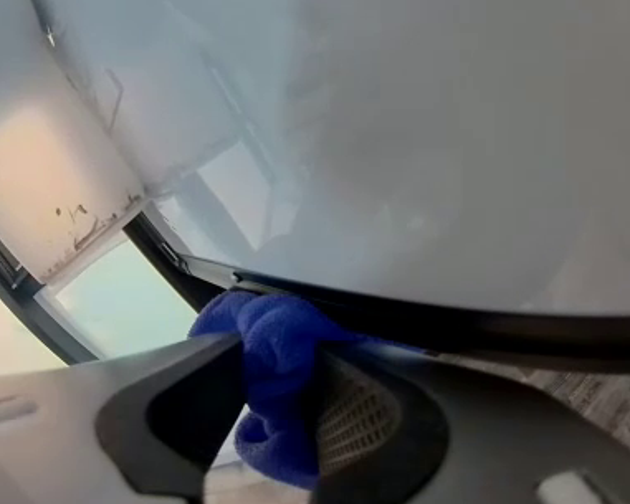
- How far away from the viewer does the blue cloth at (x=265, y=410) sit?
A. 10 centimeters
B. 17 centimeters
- A
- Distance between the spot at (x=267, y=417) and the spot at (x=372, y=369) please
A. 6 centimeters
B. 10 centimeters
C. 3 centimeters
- A
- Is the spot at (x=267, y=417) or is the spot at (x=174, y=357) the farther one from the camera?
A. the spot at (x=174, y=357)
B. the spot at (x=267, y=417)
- B
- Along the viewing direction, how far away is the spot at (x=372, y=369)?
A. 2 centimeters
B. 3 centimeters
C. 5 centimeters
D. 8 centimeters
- D
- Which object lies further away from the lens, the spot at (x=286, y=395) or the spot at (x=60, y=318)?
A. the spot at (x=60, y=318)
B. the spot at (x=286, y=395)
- A
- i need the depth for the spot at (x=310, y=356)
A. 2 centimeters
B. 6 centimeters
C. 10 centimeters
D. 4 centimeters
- C
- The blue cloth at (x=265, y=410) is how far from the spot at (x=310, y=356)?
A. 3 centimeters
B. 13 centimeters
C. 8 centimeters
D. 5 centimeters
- A
